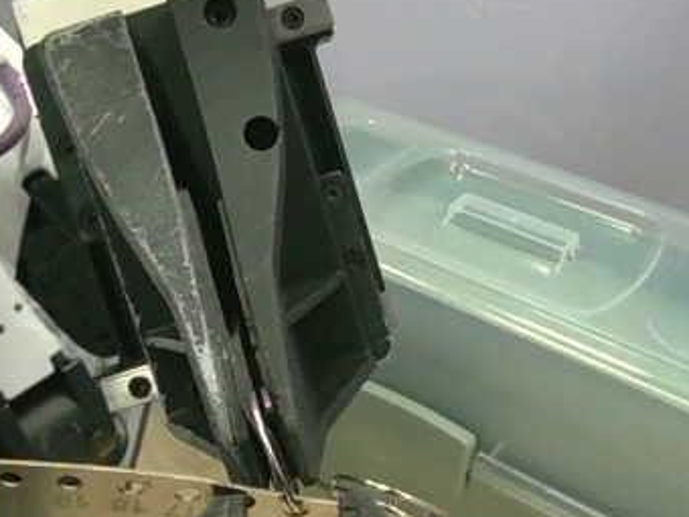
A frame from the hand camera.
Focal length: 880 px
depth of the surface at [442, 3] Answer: Roughly 69.5 cm from the viewpoint.
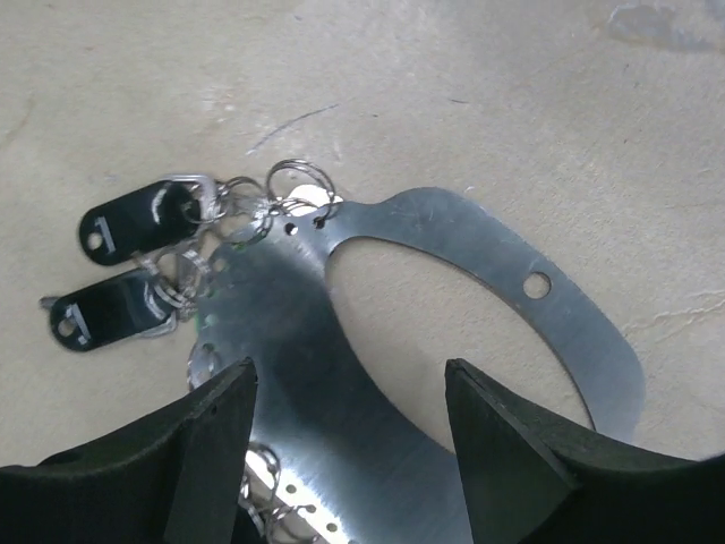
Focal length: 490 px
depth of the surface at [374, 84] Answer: Roughly 16.8 cm from the viewpoint.
